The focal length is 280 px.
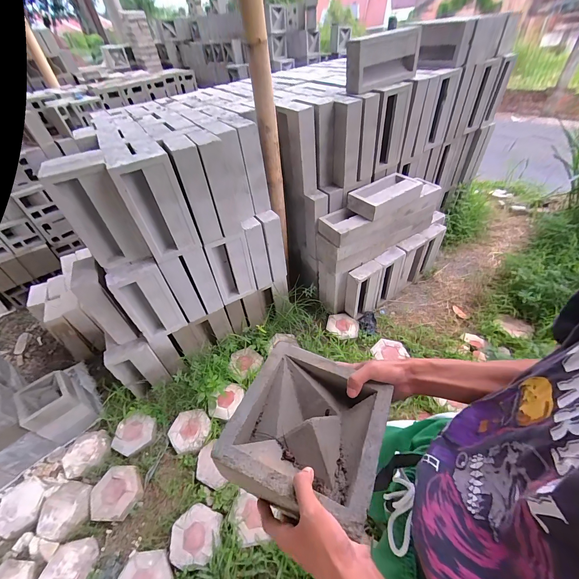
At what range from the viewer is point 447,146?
6.500 ft

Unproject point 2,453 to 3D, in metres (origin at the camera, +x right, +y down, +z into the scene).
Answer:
(-1.272, 0.728, 1.229)

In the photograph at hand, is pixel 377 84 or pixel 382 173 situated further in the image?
pixel 382 173

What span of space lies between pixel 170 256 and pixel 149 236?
0.391 ft

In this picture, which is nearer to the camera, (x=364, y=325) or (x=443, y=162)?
(x=364, y=325)

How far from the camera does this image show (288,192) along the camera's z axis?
57.80 inches

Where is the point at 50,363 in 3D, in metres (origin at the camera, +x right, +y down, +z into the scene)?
(-1.515, 0.467, 1.756)

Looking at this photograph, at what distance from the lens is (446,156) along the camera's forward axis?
203.4 cm

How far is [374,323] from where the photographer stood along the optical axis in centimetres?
179.9

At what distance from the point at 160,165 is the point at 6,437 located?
1368 mm

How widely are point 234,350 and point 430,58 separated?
2095mm

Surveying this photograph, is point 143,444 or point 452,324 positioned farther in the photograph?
point 452,324

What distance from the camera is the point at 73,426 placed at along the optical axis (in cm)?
137.0

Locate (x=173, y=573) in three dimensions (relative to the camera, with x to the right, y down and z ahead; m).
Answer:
(-0.438, 1.066, 1.042)

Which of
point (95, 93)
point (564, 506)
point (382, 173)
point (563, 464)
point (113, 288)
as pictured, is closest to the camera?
point (564, 506)

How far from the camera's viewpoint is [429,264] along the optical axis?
2.031m

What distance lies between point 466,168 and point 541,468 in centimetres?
267.7

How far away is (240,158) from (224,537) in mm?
1501

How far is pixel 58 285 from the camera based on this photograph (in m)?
1.650

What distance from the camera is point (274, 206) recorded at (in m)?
1.432

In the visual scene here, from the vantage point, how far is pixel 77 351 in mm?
1661

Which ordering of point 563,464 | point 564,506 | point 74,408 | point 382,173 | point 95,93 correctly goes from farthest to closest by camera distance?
1. point 95,93
2. point 382,173
3. point 74,408
4. point 563,464
5. point 564,506

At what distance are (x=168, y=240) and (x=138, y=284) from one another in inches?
8.94
